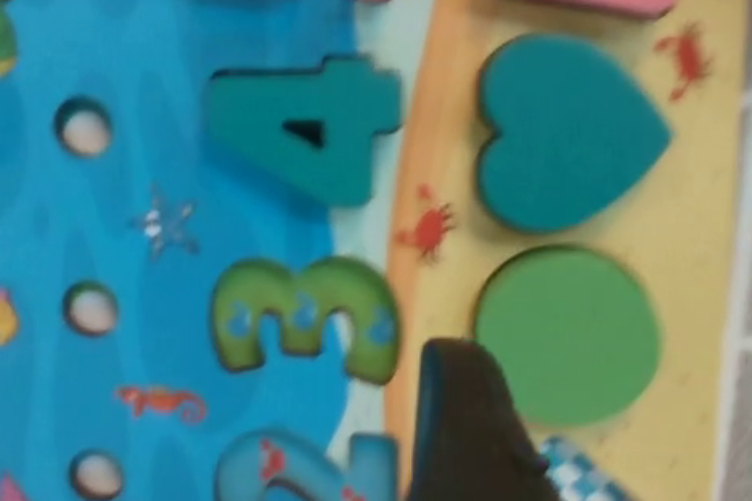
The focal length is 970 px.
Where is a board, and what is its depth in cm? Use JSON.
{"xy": [183, 161], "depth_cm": 20.4}
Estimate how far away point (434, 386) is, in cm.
9.9
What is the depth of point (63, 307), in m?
0.21
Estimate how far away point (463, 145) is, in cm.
19.3
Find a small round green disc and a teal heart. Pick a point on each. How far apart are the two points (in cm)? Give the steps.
Small round green disc: pixel (566, 321), depth ~ 18.9 cm
Teal heart: pixel (580, 134), depth ~ 18.3 cm
Gap across the image ~ 3.6 cm
Depth gap = 18.9 - 18.3 = 0.6 cm
Distance = sqrt(gap across the image**2 + depth gap**2) = sqrt(3.6**2 + 0.6**2) = 3.6 cm
